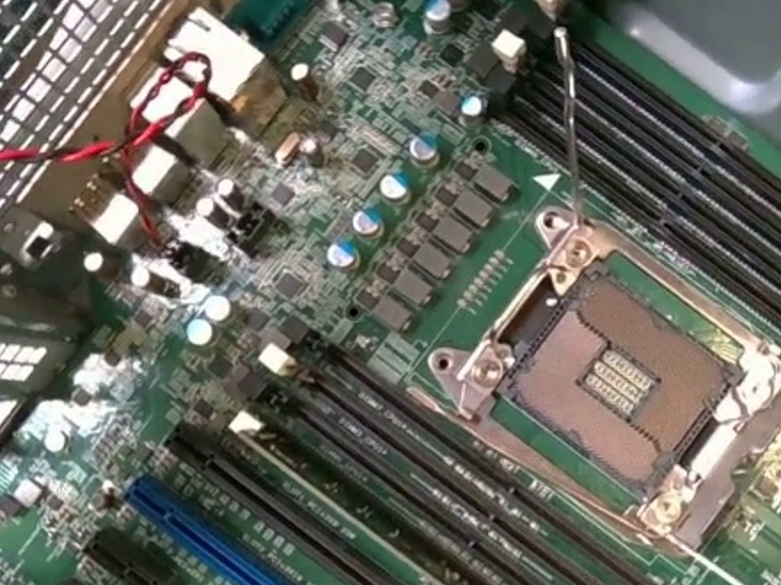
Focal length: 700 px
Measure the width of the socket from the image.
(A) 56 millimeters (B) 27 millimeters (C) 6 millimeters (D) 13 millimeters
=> A
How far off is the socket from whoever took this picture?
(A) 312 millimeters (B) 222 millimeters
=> B
